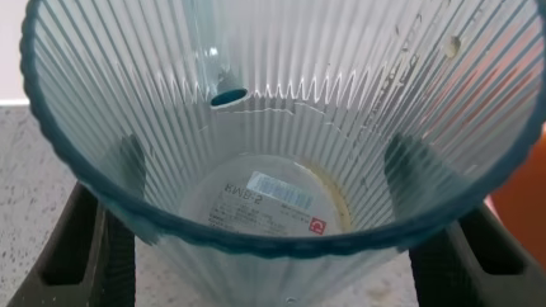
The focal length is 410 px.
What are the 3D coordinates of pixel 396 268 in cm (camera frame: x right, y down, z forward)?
(7.9, 7.4, 27.0)

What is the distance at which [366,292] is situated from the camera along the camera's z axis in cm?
26.2

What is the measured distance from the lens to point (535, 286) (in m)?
0.078

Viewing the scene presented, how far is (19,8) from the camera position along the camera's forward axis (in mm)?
269

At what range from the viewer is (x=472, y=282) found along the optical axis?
0.264ft

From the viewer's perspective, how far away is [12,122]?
1.081ft

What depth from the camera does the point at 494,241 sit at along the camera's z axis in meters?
0.088

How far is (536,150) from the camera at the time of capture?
11.12 inches

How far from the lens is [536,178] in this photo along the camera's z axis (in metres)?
0.279

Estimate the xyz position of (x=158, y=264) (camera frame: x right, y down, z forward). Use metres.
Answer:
(-0.078, 0.075, 0.269)

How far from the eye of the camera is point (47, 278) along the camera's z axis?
0.073m
